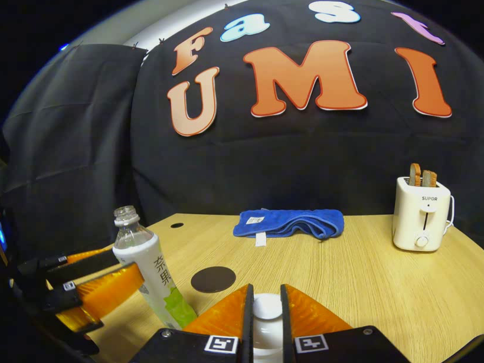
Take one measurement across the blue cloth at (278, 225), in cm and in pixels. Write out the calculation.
Physical size ≈ 31.0 cm
Edges: (233, 230), (343, 219)
Apparent size = sqrt((343 - 233)^2 + (230 - 219)^2) = 111 px
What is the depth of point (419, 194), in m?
0.256
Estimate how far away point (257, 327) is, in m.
0.095
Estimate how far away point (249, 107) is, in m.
0.513
